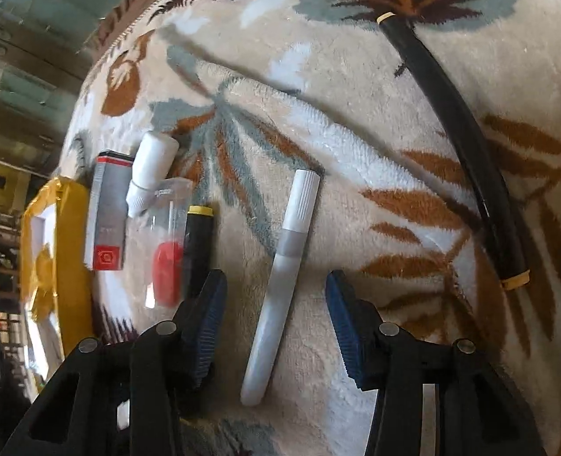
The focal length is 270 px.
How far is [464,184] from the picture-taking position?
96 mm

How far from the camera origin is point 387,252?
109mm

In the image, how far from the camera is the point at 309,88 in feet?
0.435

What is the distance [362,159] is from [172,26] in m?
0.276

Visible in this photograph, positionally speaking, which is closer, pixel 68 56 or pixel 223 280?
pixel 223 280

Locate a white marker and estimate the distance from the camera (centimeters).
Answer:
(284,273), 12.6 centimeters

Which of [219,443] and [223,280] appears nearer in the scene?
[223,280]

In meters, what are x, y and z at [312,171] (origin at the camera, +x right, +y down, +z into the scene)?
(0.016, -0.027, 0.129)

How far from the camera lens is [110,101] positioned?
0.226m

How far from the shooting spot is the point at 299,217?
125 millimetres

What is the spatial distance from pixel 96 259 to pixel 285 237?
0.501 ft

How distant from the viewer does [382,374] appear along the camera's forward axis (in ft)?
0.217

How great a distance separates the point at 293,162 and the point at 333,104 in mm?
37

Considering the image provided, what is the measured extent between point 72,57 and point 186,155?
1269 millimetres

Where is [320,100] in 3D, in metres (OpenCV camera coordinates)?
(0.021, -0.066, 0.129)

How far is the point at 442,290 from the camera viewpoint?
9.7 cm

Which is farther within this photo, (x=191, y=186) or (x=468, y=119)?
(x=191, y=186)

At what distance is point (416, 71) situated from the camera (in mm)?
101
